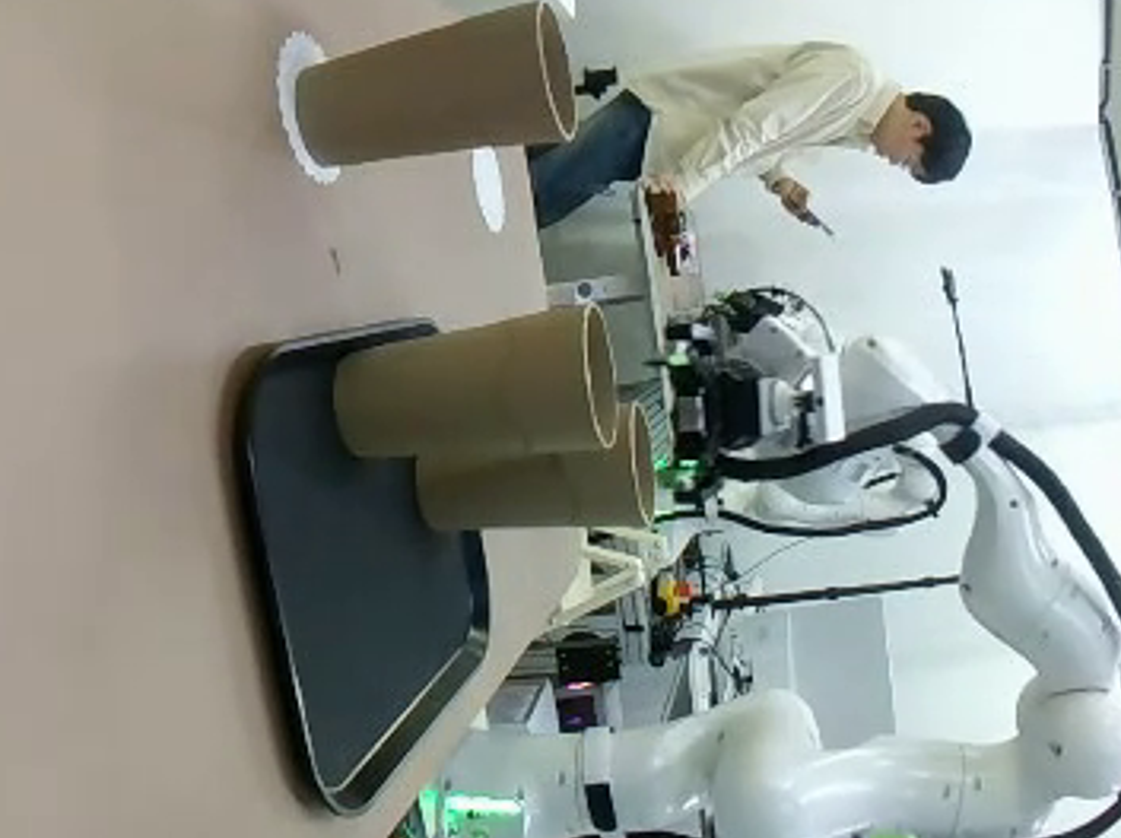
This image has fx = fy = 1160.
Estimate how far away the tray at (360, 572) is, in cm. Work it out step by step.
Physical size ~ 26.2 cm
Edges: (321, 339), (408, 752)
Size in the image = sqrt((408 - 321)**2 + (752 - 339)**2) = 422 px
Distance = focal length * physical size / size in the image = 1160 * 26.2 / 422 = 72.0 cm
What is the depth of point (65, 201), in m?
0.44
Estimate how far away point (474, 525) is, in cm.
80.0
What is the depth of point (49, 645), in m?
0.40
